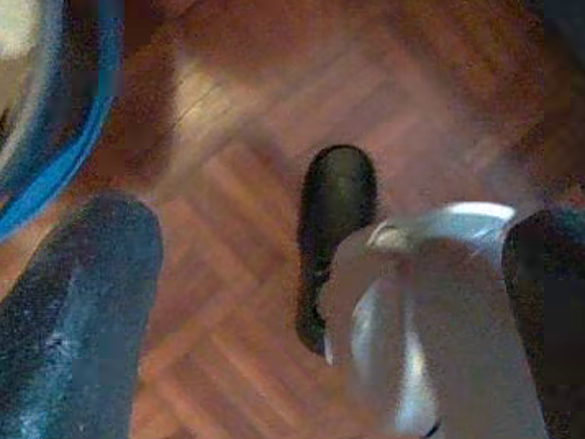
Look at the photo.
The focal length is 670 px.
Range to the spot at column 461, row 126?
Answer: Roughly 62.7 centimetres.
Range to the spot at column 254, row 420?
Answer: Roughly 66.3 centimetres.
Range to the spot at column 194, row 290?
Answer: Roughly 65.2 centimetres.
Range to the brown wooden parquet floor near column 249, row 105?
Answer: Roughly 63.1 centimetres.
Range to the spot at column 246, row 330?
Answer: Roughly 65.4 centimetres.
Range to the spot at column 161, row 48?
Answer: Roughly 62.6 centimetres.
